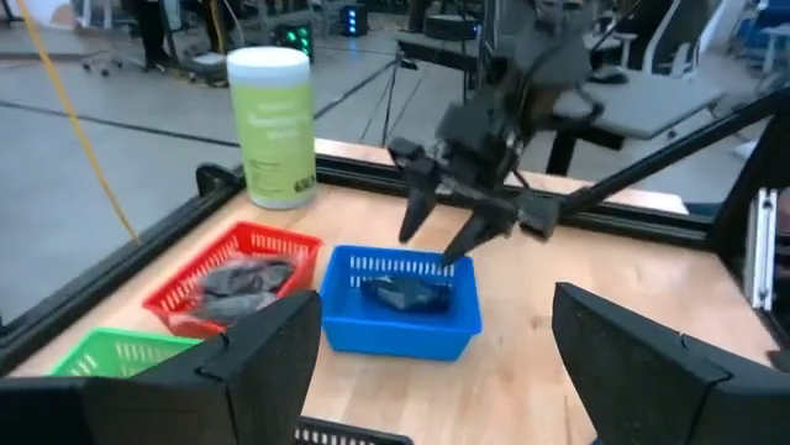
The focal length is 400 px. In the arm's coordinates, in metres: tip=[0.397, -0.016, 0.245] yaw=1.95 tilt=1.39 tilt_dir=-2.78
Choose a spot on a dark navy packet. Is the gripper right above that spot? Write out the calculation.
Dark navy packet: at (405, 294)
Where the gripper would land: below the image
Error right in the image ≈ 0.012 m
Error up in the image ≈ 0.258 m
Image right, in the arm's axes = (cos(yaw), sin(yaw)) = (cos(1.95), sin(1.95)) = (-0.370, 0.929)
Image up, in the arm's axes = (-sin(yaw), cos(yaw)) = (-0.929, -0.370)
Move = error right × image right + error up × image up = 0.012 × (-0.370, 0.929) + 0.258 × (-0.929, -0.370) = (-0.244, -0.084) m
Target = tip + move = (0.397, -0.016) + (-0.244, -0.084) = (0.153, -0.100) m
Distance to move = √((-0.244)² + (-0.084)²) = 0.258 m
Lined up (within 0.02 m)? 0.258 ≥ 0.02, so no
